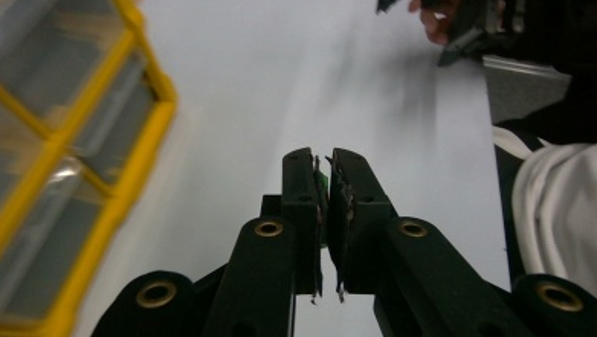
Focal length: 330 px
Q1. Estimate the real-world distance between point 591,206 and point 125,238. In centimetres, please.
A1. around 45.3cm

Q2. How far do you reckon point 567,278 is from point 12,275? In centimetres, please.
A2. around 45.1cm

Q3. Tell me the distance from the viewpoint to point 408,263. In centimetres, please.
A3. around 6.3cm

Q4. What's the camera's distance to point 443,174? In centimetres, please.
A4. around 35.3cm

